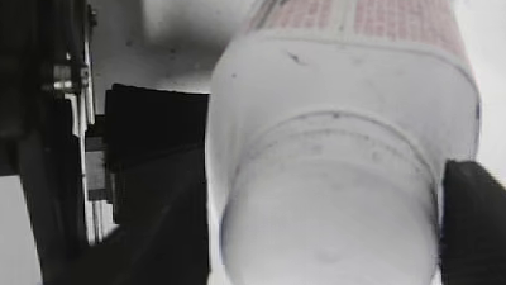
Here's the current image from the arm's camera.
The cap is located 17 mm from the end effector's fingertips.
